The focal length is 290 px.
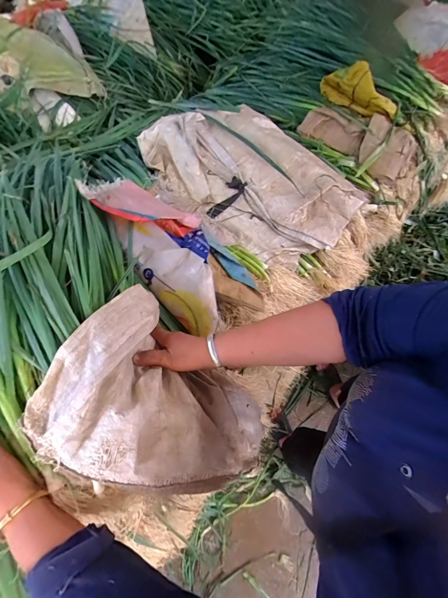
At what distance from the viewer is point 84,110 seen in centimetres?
94.9

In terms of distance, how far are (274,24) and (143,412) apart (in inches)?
52.25

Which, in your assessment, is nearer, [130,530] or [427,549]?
[427,549]

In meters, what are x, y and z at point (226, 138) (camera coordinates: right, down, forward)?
(0.007, -0.405, 0.735)

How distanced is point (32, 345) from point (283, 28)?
1184 millimetres

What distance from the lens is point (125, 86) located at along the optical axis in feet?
3.603

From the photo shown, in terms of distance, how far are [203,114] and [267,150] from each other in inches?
7.98

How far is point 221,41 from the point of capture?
140.0 cm

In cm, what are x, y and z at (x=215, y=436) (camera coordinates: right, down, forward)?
(-1.2, 19.9, 42.1)

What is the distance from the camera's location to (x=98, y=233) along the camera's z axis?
502 mm

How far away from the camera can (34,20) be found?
108.0 centimetres

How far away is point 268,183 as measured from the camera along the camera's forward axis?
71.5 centimetres

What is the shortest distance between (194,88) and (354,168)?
90.6 cm

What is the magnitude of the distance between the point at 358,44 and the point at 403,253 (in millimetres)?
1003

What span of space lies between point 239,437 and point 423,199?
0.936 meters

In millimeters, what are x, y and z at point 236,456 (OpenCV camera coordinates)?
(21, 267, 493)

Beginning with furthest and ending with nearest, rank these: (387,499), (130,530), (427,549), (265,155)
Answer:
(265,155) > (130,530) > (387,499) > (427,549)

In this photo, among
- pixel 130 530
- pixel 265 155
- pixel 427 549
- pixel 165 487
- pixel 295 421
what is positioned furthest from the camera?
pixel 295 421

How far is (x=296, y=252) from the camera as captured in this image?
685 mm

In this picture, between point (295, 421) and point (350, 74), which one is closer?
point (350, 74)

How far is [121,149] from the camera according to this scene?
2.664 ft

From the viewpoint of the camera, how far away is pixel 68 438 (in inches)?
12.76

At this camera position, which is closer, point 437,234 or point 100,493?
point 100,493
